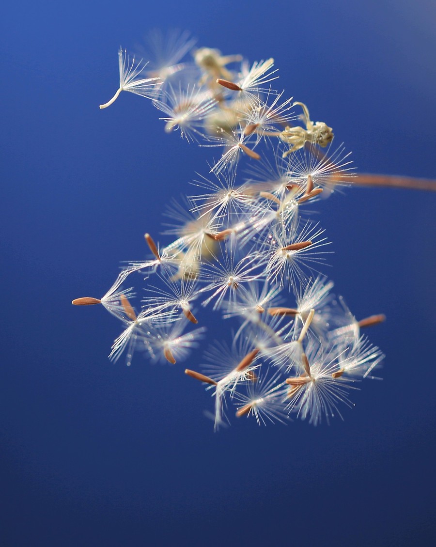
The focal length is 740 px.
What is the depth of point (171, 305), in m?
0.089
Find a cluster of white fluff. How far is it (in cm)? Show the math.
Position in the image: (242, 243)
Edges: (188, 35), (281, 421)
Size in pixels = sqrt((281 - 188)^2 + (421 - 35)^2) = 397 px
Physical size ≈ 4.7 cm
Distance = focal length * physical size / size in pixels = 740 * 4.7 / 397 = 8.8 cm
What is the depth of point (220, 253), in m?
0.085
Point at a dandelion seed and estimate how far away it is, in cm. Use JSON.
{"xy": [133, 79], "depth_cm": 9.1}
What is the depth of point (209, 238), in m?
0.082
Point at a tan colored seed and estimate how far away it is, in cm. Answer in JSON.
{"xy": [282, 311], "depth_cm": 8.4}
